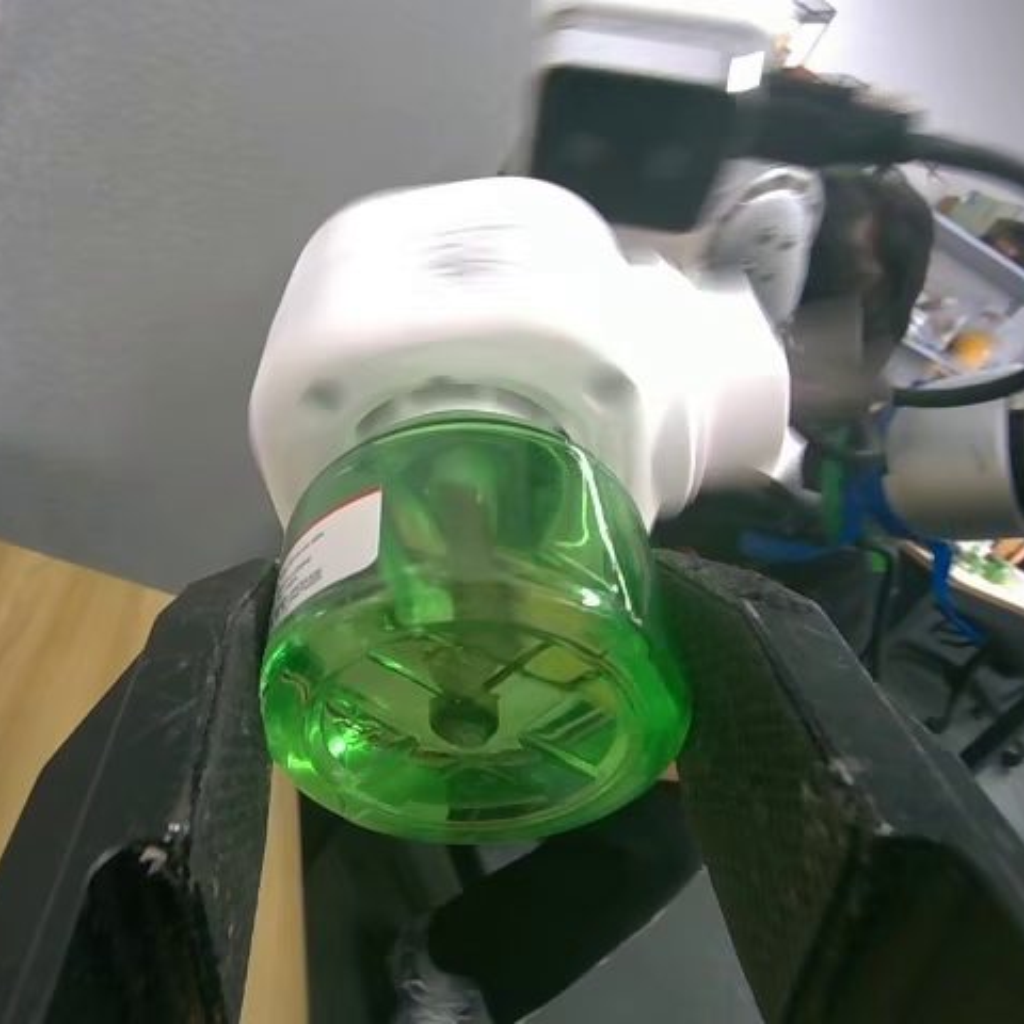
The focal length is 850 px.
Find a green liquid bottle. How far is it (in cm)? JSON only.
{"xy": [472, 683], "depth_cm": 8.3}
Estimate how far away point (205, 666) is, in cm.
7.2
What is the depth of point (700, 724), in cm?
8.3
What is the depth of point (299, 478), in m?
0.113
